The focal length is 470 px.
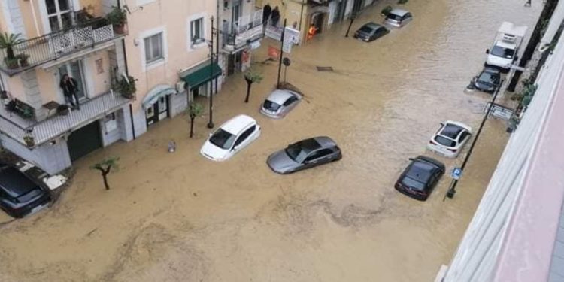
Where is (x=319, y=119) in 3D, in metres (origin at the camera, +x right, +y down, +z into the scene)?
(2.07, -1.21, 26.16)

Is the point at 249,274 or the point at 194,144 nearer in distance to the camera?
the point at 249,274

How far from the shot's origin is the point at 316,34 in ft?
119

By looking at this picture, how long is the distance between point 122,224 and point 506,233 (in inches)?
635

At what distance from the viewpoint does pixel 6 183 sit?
18172 millimetres

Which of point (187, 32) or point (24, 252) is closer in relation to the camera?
point (24, 252)

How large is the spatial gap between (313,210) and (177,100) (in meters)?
9.46

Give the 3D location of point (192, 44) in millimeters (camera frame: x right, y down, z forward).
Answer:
(-4451, -4808, 23531)

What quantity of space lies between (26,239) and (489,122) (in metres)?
24.2

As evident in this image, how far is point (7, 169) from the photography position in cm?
1880

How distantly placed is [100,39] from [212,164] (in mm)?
7319

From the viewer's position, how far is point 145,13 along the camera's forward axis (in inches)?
786

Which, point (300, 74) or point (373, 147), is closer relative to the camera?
point (373, 147)

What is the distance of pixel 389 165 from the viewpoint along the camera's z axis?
2339 cm

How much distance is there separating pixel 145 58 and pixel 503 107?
19.3 m

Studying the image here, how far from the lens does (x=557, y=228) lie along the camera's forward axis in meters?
5.15

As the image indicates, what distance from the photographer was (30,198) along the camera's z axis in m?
18.1

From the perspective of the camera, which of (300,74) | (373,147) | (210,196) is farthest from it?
(300,74)

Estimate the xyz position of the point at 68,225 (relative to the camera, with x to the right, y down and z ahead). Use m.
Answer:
(-8.25, 3.25, 18.17)

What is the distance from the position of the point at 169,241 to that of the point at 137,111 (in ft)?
23.3

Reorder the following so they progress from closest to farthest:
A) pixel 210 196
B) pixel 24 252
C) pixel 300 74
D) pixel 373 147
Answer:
pixel 24 252, pixel 210 196, pixel 373 147, pixel 300 74

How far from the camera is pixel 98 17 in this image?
1841cm

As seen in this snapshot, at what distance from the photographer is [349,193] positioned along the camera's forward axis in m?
21.4
